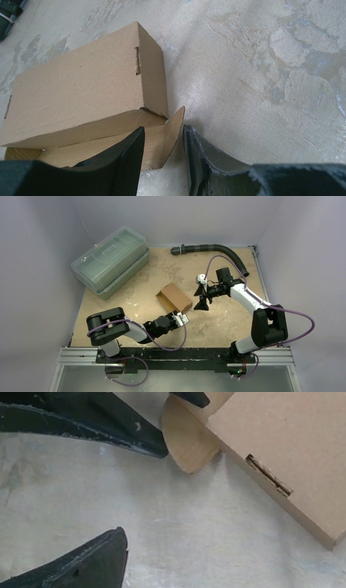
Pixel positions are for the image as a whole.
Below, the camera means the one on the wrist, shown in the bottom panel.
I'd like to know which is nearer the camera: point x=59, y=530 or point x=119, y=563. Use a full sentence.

In this photo, of point x=59, y=530 and point x=119, y=563, the one closer to the camera is point x=119, y=563.

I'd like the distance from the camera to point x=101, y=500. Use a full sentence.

Point x=101, y=500 is at a depth of 30.1 centimetres.

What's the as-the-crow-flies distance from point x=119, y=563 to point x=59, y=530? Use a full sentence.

Measured in 3D, the distance from point x=119, y=563 to point x=59, y=530 is 16.9 centimetres.

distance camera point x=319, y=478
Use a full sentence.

Along the camera's viewing axis, point x=319, y=478 is 20.3 centimetres out.

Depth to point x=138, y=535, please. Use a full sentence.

Point x=138, y=535 has a depth from the camera of 28.7 centimetres.

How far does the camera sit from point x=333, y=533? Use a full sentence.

Point x=333, y=533 appears at a camera distance of 19.5 centimetres.

